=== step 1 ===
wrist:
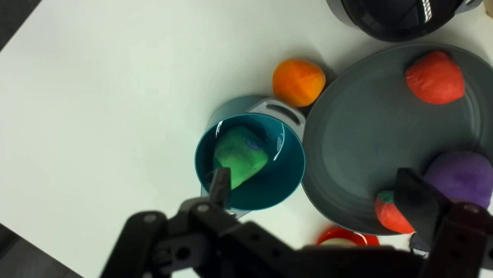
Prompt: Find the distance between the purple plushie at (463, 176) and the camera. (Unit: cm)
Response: 34.9 cm

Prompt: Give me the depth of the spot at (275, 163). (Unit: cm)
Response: 39.6 cm

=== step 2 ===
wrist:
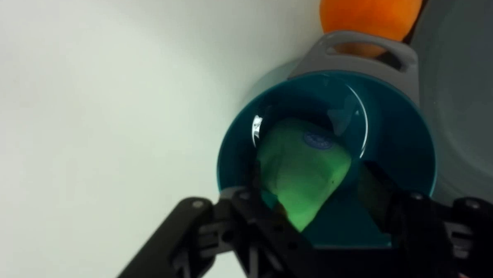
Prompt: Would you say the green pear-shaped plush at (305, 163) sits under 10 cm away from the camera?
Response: nope

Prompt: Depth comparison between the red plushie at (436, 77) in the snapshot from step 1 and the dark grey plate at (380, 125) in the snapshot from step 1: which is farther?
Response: the dark grey plate

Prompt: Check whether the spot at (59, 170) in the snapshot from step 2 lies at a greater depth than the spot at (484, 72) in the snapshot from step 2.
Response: yep

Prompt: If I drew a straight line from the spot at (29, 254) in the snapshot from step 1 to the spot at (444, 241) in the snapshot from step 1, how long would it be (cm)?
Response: 120.8 cm

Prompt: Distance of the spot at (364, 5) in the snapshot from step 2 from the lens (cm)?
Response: 16.9 cm

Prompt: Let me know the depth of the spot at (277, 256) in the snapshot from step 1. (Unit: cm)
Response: 8.4 cm

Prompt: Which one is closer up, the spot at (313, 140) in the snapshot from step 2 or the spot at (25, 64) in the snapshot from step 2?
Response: the spot at (313, 140) in the snapshot from step 2

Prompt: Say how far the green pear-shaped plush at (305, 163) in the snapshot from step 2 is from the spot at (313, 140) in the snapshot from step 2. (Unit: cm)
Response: 1.8 cm

